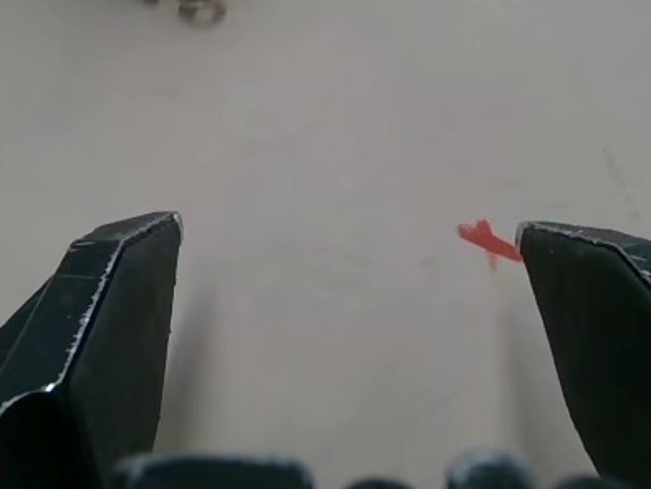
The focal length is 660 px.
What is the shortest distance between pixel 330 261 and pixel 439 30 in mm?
85

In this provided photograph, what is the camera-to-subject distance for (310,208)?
15.1 cm

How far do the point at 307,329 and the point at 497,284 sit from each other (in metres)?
0.044

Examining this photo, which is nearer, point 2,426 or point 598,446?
point 2,426

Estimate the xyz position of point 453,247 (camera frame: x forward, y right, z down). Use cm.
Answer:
(14.9, 2.9, 0.0)

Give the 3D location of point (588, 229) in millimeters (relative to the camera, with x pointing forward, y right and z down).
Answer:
(92, 37, -2)

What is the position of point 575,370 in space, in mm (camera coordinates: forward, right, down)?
(89, 33, 17)

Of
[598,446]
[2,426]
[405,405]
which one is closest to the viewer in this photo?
[2,426]

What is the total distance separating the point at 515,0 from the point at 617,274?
0.143 meters

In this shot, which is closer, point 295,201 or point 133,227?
point 133,227

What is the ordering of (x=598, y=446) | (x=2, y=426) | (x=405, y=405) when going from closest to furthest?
(x=2, y=426)
(x=598, y=446)
(x=405, y=405)

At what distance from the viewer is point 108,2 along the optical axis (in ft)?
0.620

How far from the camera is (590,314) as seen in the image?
84 mm

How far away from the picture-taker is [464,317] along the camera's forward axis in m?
0.140

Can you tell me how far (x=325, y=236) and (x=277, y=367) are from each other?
0.033 m

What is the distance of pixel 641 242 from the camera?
7.9cm

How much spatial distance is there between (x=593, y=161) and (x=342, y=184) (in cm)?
6.3

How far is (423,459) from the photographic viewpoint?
12.2 cm

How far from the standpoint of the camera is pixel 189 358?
0.419ft

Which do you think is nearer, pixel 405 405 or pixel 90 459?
pixel 90 459

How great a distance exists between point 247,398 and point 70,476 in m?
0.061

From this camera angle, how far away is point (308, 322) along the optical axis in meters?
0.135

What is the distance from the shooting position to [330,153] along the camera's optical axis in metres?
0.161
